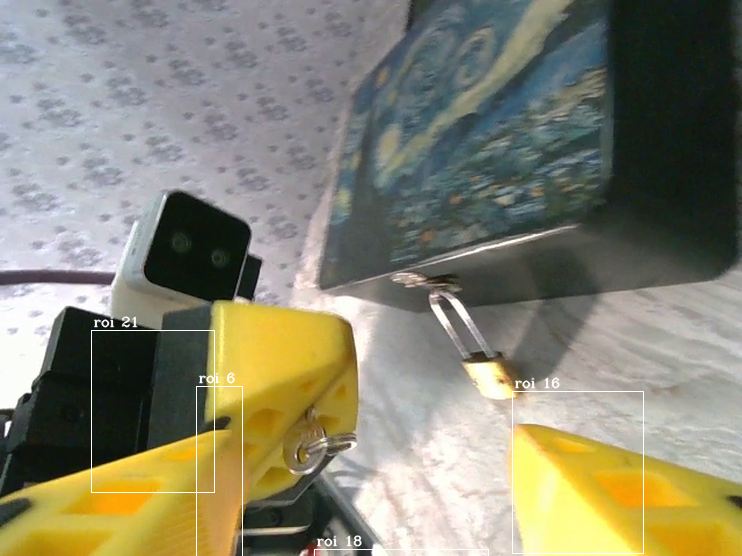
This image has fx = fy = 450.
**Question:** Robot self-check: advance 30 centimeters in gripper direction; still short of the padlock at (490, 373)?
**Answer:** No

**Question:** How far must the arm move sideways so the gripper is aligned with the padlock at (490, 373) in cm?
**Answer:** 6.5 centimeters to the right

